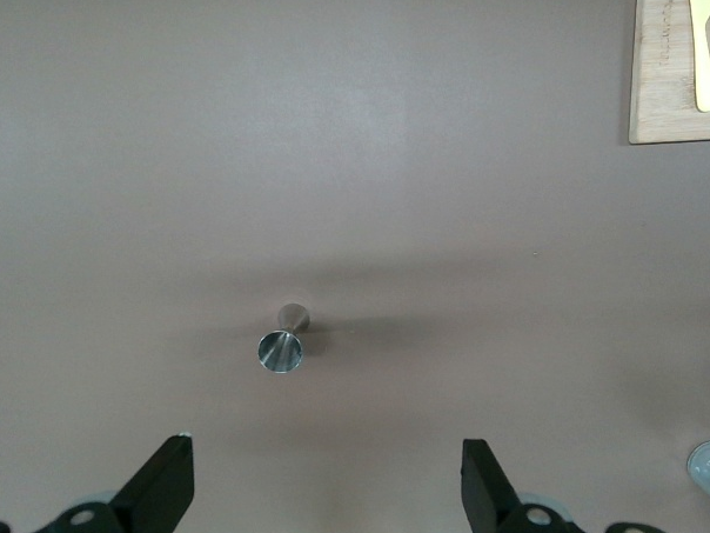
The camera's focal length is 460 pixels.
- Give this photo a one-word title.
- Jigger
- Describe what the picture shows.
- A small silver hourglass-shaped jigger sits on a plain grey surface between two black gripper fingers, with part of a wooden board in the top right corner and the edge of a clear round object at the right.
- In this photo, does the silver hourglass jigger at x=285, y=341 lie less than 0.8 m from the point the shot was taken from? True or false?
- True
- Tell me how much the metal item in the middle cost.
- I can't tell its price from the photo.
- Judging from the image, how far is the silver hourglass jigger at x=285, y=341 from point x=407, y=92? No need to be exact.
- 0.32 m
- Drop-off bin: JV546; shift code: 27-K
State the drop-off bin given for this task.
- The drop-off bin is JV546.
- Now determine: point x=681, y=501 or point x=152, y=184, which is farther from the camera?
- Point x=681, y=501
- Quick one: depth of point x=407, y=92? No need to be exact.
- 0.54 m
